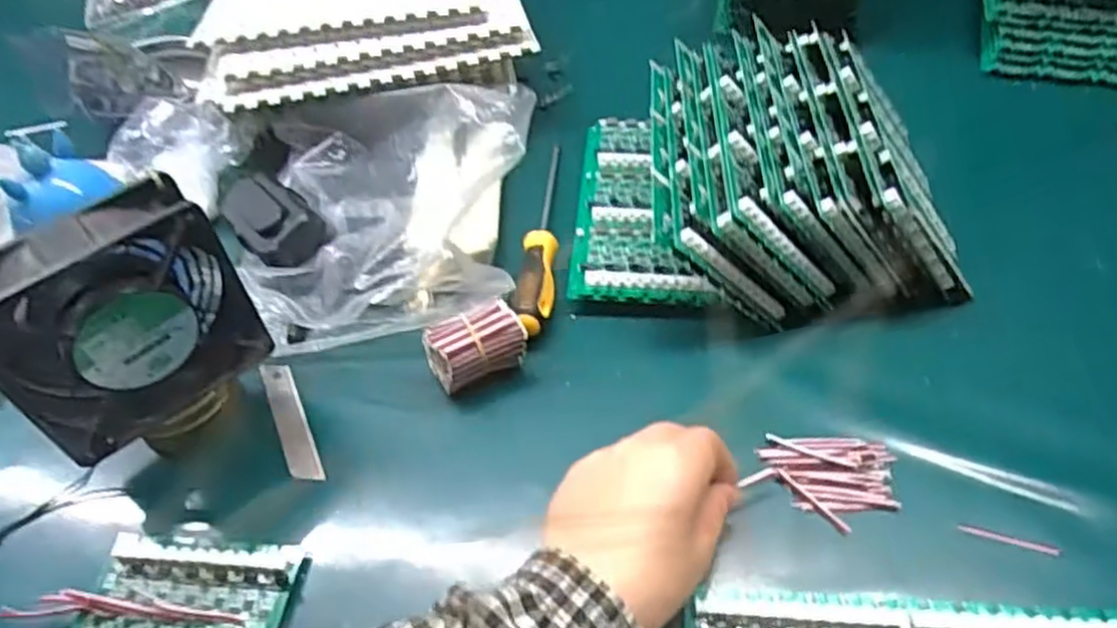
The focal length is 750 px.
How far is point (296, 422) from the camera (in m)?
0.464
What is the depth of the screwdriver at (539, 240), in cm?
53.9
